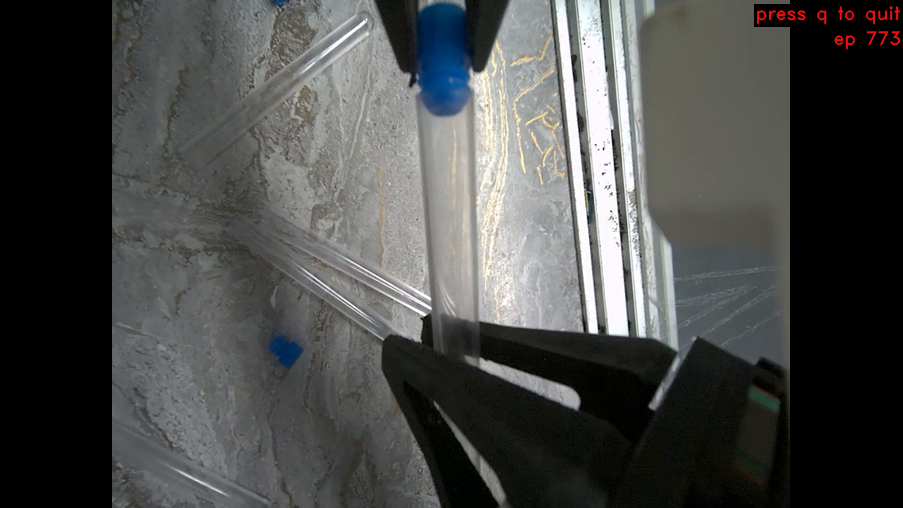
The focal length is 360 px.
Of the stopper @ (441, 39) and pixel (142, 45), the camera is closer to the stopper @ (441, 39).
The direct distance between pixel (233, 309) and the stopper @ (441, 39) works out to 233 millimeters.
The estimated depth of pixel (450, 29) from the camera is 86 millimeters.
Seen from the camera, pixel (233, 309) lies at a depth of 242 millimeters.
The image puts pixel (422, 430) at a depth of 117 millimeters.
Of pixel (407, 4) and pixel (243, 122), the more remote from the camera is pixel (243, 122).
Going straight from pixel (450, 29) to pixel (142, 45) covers 244 millimeters.
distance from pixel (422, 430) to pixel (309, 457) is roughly 198 millimeters
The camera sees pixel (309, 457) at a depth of 265 millimeters.
